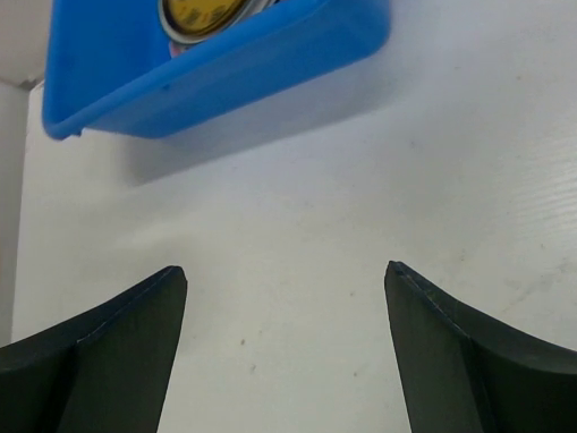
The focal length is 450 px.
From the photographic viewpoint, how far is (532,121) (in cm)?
29.9

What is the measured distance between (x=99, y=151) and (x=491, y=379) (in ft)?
2.222

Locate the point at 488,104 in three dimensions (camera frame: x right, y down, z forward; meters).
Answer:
(0.145, -0.081, 0.319)

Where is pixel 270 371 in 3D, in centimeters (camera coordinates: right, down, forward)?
(-1.6, 14.0, 40.5)

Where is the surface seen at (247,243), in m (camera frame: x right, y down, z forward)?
(-0.040, 0.026, 0.445)

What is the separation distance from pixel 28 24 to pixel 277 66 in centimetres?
56.7

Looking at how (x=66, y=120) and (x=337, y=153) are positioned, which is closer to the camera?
(x=337, y=153)

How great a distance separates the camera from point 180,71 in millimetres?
353

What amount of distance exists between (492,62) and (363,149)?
117 millimetres

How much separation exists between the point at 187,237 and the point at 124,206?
142mm

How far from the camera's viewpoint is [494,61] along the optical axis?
0.321 m

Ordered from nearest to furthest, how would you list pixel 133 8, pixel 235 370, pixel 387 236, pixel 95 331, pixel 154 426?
pixel 95 331 → pixel 154 426 → pixel 387 236 → pixel 235 370 → pixel 133 8

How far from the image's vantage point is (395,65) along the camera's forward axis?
0.372 metres

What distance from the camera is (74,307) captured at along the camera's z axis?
636 mm

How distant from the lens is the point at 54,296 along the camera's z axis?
0.675 metres

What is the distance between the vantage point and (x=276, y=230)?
42.6cm

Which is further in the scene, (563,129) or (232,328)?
(232,328)

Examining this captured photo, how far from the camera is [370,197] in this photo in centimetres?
36.9

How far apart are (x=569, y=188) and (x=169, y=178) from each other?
0.416 meters

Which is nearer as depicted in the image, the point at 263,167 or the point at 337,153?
the point at 337,153

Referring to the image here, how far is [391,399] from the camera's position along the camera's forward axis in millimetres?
332

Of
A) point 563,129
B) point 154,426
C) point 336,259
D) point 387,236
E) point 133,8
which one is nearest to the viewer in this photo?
point 154,426
